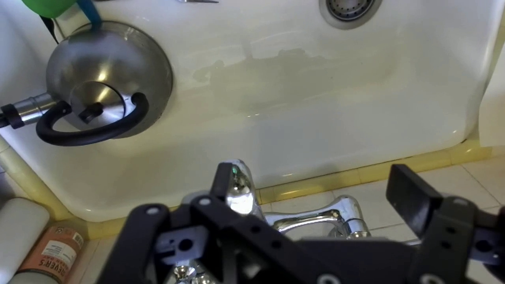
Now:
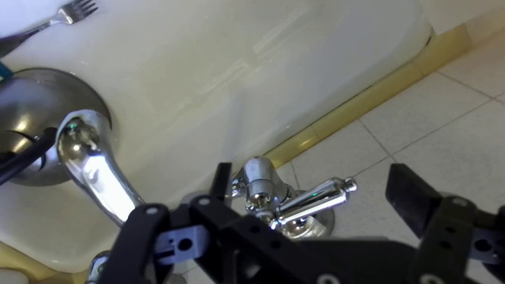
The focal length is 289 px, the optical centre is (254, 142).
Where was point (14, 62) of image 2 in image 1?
[108, 11]
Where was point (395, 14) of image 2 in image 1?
[448, 111]
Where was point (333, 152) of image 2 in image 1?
[372, 198]
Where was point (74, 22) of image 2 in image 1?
[187, 1]
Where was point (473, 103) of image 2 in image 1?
[486, 202]
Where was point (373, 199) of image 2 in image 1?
hidden
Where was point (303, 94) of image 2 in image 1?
[355, 141]
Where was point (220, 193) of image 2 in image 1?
on the gripper
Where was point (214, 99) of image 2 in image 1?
[269, 110]
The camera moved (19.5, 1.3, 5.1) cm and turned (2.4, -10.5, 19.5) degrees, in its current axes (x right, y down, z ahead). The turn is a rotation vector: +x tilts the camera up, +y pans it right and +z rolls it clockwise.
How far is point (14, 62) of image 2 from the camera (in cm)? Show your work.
Match in image 1: (108, 11)
Lens distortion: small
With the camera's turn undone = (108, 11) rotated by (-2.4, 10.5, -19.5) degrees = (141, 77)
Disparity in x = 141 − 14 = 127 px
Pixels from centre = 141 − 254 = -113 px
Depth = (focal length × move right − pixels from centre × move ahead) / disparity = (289 × 19.5 − (-113) × 5.1) / 127 = (5635.5 − (-576.3)) / 127 = 6211.8 / 127 = 48.9 cm
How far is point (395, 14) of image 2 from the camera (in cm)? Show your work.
Match in image 1: (448, 111)
Lens distortion: small
With the camera's turn undone = (448, 111) rotated by (-2.4, 10.5, -19.5) degrees = (509, 38)
Disparity in x = 509 − 395 = 114 px
Pixels from centre = 509 − 254 = 255 px
Depth = (focal length × move right − pixels from centre × move ahead) / disparity = (289 × 19.5 − 255 × 5.1) / 114 = (5635.5 − 1300.5) / 114 = 4335 / 114 = 38.0 cm
